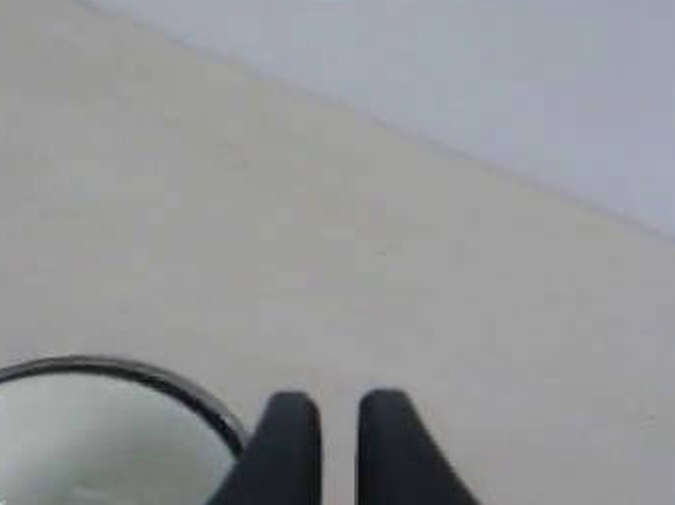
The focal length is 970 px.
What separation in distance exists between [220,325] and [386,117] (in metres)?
0.22

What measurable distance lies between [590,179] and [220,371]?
280 mm

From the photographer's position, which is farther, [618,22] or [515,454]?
[618,22]

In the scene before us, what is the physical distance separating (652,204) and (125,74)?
1.206ft

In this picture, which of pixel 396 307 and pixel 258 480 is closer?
pixel 258 480

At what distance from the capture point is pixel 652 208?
62.1cm

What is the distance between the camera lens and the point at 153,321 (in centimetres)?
51.3

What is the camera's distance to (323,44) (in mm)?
655

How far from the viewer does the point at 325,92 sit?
2.223ft

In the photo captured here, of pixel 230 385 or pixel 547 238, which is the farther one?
pixel 547 238

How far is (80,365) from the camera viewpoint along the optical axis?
1.212ft

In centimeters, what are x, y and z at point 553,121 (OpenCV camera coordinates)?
(13.7, -8.3, 61.4)

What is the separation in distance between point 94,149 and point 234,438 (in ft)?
1.01

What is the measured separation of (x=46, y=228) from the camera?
555 mm

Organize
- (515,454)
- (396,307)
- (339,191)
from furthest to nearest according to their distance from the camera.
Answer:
(339,191) → (396,307) → (515,454)

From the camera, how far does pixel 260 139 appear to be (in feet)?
2.13

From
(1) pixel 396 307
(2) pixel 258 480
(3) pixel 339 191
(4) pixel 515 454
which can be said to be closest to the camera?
(2) pixel 258 480

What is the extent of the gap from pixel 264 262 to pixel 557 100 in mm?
210

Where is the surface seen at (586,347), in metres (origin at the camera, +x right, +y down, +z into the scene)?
(0.138, 0.053, 0.544)

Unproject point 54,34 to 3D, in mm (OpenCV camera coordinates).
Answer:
(-206, -159, 710)

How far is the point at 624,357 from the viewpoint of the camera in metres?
0.54

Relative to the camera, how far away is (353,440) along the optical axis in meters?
0.10

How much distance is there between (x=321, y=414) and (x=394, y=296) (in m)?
0.45
